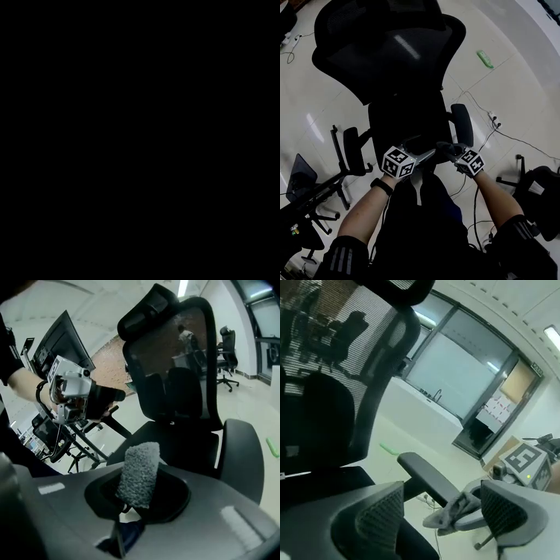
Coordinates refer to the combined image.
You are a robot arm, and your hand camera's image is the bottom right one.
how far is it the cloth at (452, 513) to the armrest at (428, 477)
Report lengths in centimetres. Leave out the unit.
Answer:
17.1
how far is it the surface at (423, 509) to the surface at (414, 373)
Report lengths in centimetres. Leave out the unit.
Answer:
254.8
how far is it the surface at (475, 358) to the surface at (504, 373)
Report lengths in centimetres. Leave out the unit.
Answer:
75.1
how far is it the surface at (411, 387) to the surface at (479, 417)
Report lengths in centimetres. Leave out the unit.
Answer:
164.5
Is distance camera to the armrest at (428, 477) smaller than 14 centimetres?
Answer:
No.
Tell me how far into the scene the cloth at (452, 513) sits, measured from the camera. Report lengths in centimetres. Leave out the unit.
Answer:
14.7
